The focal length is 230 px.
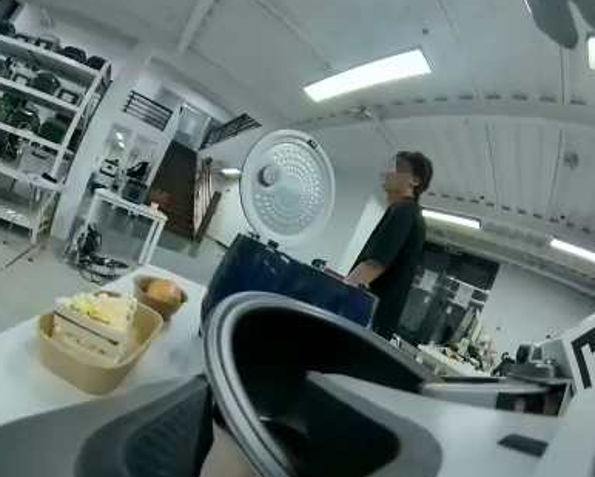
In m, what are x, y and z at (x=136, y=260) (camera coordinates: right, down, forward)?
(-2.080, 0.248, 2.561)

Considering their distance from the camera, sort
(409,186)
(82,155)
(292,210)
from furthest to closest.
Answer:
(82,155)
(409,186)
(292,210)

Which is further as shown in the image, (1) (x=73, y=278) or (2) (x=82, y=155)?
(2) (x=82, y=155)

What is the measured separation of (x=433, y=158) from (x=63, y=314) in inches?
138.47

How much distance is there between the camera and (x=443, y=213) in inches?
125.84

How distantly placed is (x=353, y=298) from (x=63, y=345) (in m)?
0.372

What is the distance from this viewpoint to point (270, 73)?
2.512 m

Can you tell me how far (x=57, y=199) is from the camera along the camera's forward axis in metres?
1.831

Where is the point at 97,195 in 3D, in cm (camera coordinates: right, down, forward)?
(-189.1, -47.3, 174.4)

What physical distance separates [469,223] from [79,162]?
16.190 ft

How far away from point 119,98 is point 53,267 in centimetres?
204.5

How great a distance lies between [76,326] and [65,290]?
72.82 inches

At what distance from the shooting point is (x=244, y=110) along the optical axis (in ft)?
10.000

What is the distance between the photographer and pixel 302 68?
2.281 meters

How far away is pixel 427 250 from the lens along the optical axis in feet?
16.352

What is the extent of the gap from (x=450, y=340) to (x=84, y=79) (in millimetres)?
4524

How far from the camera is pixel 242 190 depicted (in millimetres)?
448

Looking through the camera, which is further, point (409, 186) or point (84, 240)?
point (84, 240)

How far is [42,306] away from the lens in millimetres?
924

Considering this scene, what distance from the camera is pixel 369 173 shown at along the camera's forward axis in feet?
12.543

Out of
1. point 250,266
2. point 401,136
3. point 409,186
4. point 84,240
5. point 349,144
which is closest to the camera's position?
point 250,266

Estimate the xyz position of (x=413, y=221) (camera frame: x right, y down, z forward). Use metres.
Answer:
(0.506, -0.079, 0.991)

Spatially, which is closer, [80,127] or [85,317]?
[85,317]
